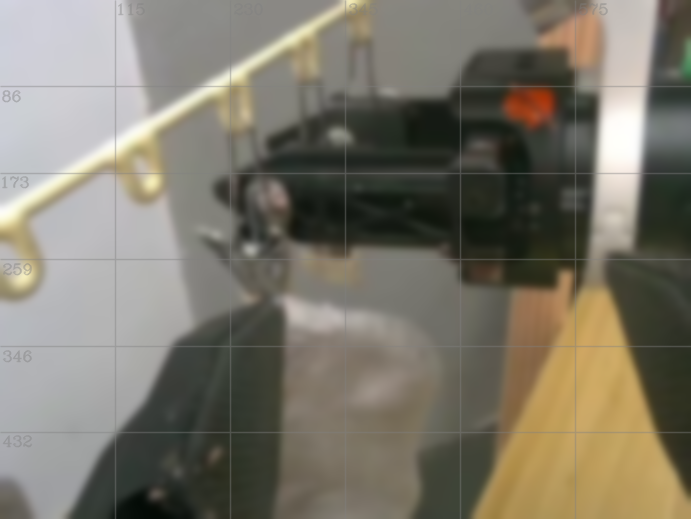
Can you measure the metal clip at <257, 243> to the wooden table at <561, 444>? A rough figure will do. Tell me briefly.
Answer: I'd say 10 inches.
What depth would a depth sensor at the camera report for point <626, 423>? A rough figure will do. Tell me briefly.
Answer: About 14 inches.
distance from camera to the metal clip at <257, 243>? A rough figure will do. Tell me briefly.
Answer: 6 inches.
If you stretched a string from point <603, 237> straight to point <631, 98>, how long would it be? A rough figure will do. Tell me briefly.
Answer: roughly 1 inch
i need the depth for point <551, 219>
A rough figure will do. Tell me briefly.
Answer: The camera is 5 inches from point <551, 219>.
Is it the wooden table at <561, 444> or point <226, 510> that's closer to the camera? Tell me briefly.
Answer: Looks like point <226, 510>.
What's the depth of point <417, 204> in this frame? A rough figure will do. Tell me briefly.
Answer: 6 inches or so.
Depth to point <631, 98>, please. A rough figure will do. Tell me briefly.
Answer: The camera is 5 inches from point <631, 98>.
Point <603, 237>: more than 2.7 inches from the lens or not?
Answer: Yep
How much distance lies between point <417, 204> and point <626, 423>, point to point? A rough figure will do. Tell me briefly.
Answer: Straight line: 11 inches.
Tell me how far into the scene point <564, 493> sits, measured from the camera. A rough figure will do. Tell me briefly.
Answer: I'd say 13 inches.
